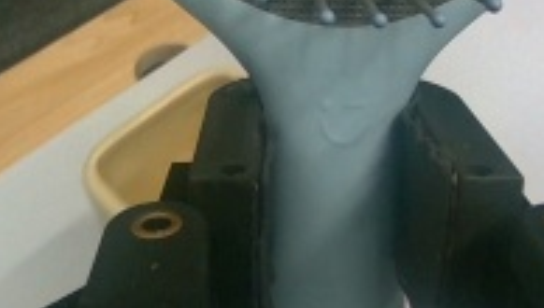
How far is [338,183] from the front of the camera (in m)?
0.09

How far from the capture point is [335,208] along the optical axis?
9.0 cm

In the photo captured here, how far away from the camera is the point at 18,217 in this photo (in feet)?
1.15

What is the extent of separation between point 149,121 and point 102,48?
23.2cm

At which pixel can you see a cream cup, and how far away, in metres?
(136,158), 0.251 metres

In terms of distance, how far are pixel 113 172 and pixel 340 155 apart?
0.555 feet

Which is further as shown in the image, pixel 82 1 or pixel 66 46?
pixel 82 1

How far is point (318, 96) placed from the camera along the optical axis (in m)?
0.08

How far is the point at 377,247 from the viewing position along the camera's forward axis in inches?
3.61

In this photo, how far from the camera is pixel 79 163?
371 millimetres

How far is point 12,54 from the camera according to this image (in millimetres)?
1367

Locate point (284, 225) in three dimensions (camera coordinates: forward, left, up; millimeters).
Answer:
(92, -2, -10)

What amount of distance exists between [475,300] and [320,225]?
0.95 inches

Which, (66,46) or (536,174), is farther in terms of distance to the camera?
(66,46)

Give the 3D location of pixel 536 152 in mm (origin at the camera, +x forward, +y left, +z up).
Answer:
(371, -161, 1)

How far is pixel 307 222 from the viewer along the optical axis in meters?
0.09

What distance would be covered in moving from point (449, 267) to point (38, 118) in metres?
0.39
